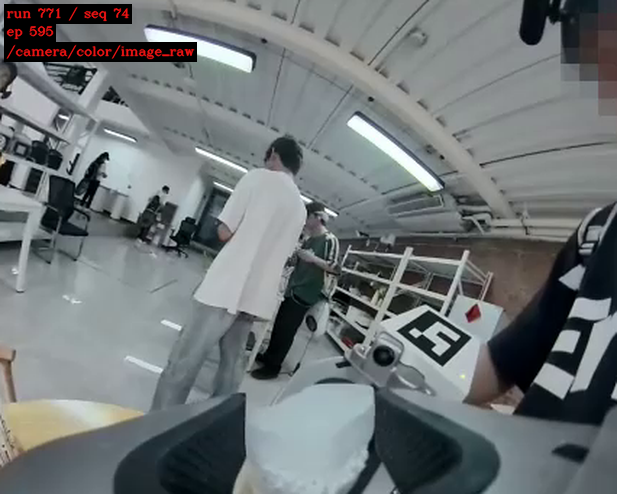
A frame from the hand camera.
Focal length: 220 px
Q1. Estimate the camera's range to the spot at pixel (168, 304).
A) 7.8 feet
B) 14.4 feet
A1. A

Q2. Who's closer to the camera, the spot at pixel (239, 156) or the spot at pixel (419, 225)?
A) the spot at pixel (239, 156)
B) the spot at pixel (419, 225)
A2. B

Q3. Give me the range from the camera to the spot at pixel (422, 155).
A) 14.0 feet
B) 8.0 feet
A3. B

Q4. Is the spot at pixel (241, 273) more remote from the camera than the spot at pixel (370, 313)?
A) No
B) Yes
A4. A

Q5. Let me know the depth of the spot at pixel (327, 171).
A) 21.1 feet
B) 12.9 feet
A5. B

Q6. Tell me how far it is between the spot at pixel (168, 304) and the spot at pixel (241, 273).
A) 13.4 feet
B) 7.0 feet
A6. B

